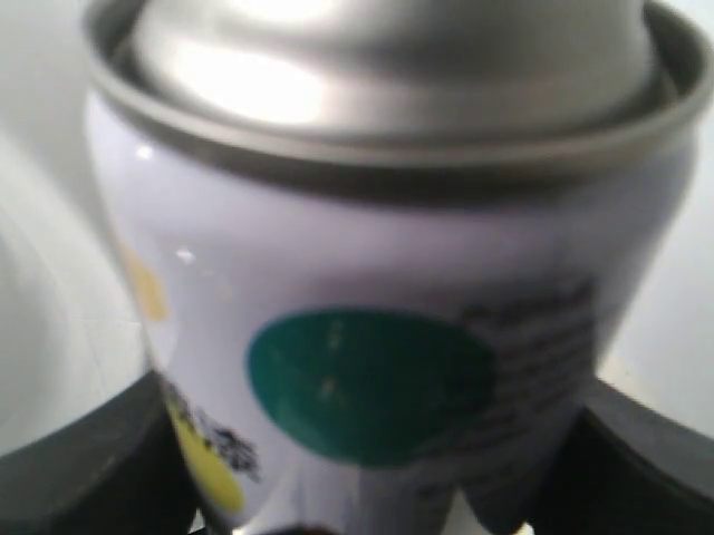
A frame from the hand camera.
The point at (x=669, y=321) appears at a camera distance of 191 mm.
Of the point at (x=90, y=443) and the point at (x=658, y=392), the one nearer the lens is the point at (x=90, y=443).
Relative to the camera, the point at (x=693, y=291) sits at a depth of 183 mm.
The z-distance from the camera to the point at (x=671, y=441) is 73 mm.
Along the camera's viewing axis, the point at (x=697, y=398) is 187 mm out.
